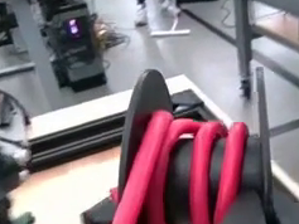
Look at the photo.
Measured from the camera, the surface at (265, 190) is 0.10 m away.
When the surface at (168, 144) and the surface at (124, 28) are compared by distance to the camera, the closer is the surface at (168, 144).
The distance from the camera to the surface at (168, 5) is 4.03 m.
